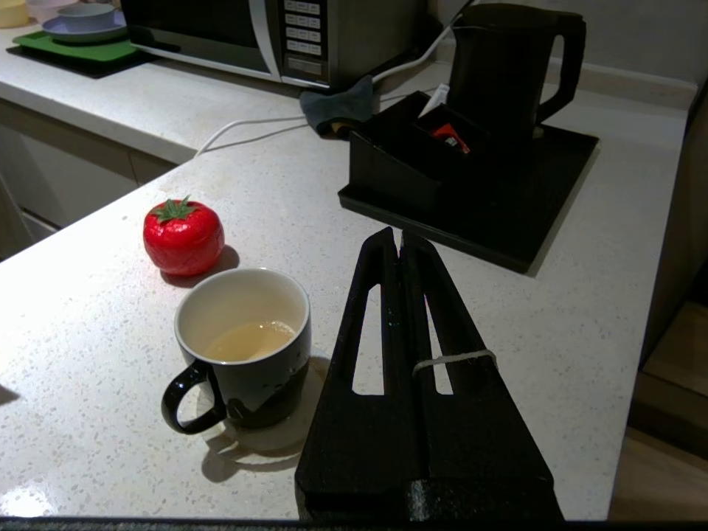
Q: Estimate the camera's range to the point at (272, 203).
A. 87.1 centimetres B. 59.9 centimetres
A: B
Q: Quick one: the point at (271, 431) or the point at (279, 86), which is farther out from the camera?
A. the point at (271, 431) B. the point at (279, 86)
A: B
Q: Is the point at (212, 182) in excess of 100 centimetres from the lens?
A. Yes B. No
A: B
Q: So how far away from us is the point at (75, 186) in this picture?
A. 102.0 centimetres B. 52.9 centimetres
A: A
